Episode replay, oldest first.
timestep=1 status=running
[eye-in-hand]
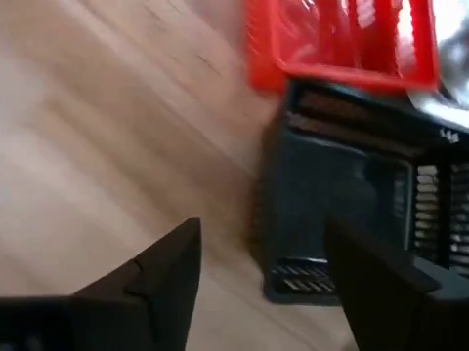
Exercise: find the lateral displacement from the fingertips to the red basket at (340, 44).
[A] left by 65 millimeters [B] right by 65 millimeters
B
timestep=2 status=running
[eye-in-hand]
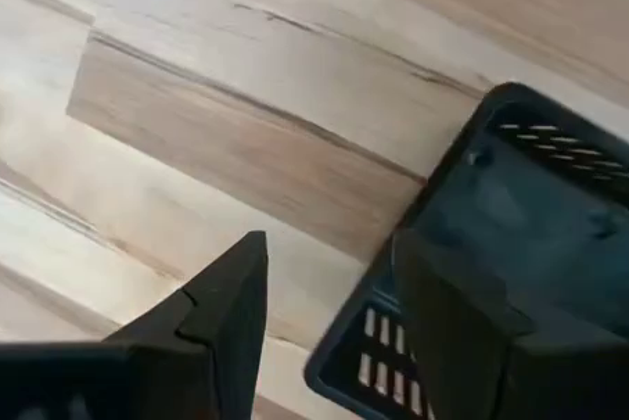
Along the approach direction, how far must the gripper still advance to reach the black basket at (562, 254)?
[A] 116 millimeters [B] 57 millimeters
B
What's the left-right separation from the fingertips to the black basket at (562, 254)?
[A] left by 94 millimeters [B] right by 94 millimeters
B
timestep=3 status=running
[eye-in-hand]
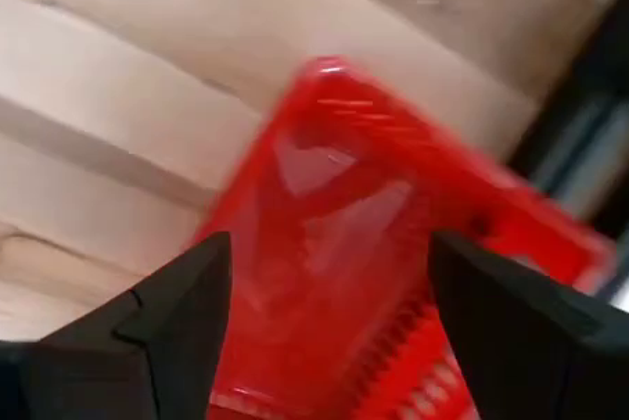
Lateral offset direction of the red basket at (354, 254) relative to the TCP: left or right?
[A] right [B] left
A
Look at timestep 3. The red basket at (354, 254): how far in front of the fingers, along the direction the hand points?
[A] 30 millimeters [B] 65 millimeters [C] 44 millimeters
B
